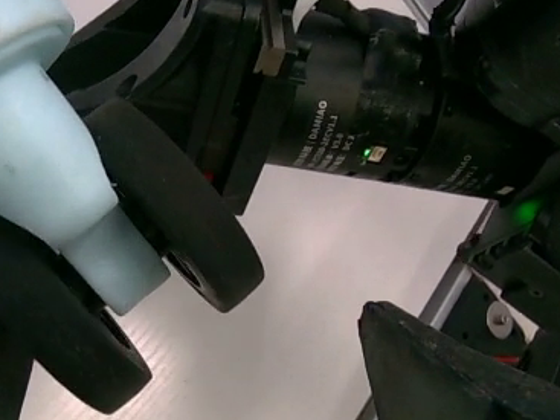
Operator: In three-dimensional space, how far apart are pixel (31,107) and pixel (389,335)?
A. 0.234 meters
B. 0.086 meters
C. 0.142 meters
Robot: B
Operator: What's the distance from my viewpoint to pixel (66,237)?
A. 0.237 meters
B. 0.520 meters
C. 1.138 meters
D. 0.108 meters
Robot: D
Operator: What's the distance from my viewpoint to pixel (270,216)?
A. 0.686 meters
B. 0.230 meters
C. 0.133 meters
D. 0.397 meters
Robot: D
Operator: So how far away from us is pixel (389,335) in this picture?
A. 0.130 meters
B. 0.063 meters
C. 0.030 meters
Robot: A
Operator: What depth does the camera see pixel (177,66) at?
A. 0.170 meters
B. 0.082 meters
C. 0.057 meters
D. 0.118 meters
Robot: A
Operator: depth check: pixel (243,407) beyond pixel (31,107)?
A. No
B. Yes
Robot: B
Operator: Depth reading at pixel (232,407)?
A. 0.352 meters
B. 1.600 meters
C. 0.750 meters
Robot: A
